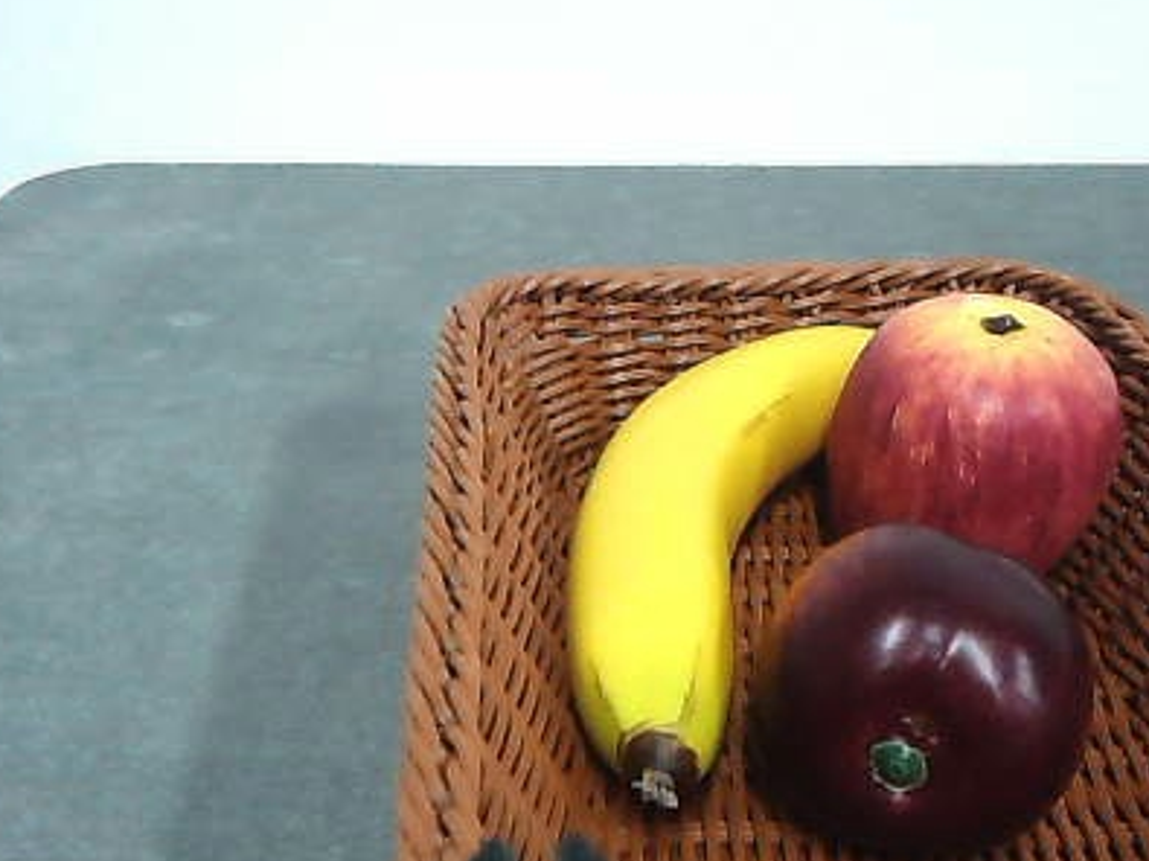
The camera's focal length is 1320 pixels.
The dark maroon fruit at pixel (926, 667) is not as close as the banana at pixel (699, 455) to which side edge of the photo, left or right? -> Left
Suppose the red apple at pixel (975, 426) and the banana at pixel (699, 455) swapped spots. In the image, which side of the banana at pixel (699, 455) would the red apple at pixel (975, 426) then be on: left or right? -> Left
